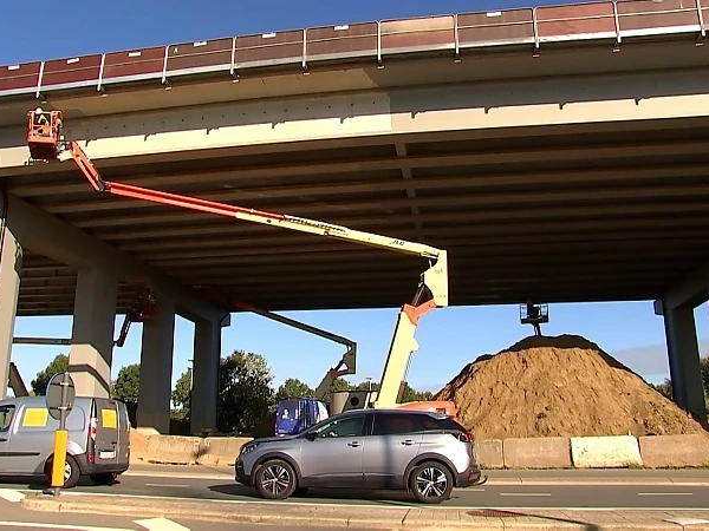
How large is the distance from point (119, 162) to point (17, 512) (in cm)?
1376

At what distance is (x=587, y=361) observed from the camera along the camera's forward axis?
26.8 meters

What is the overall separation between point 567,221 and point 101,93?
1873 centimetres

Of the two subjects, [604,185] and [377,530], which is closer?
[377,530]

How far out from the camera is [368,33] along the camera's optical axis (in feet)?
56.7

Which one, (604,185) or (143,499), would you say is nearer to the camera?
(143,499)

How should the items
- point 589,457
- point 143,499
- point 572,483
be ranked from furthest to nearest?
point 589,457 → point 572,483 → point 143,499

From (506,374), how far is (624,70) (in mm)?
13301

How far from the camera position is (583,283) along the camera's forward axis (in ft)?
123

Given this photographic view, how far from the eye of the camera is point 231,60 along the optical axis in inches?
698

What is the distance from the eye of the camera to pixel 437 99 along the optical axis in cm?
1839

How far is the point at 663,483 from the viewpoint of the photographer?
14214 millimetres

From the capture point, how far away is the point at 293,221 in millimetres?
20663

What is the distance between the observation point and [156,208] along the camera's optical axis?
24720mm

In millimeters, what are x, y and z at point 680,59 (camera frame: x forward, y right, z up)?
(17351, 8723, 5532)

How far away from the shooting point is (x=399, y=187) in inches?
905

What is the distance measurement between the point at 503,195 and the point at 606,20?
26.9ft

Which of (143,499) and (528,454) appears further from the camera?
(528,454)

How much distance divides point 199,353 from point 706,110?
33.8 m

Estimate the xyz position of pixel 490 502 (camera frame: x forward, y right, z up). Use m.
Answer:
(10.45, 2.22, -3.87)

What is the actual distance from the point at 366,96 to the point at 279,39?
9.81 ft

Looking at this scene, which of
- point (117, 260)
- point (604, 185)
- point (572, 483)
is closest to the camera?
point (572, 483)

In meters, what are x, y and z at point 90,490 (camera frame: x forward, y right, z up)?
(11.26, -4.75, -4.04)
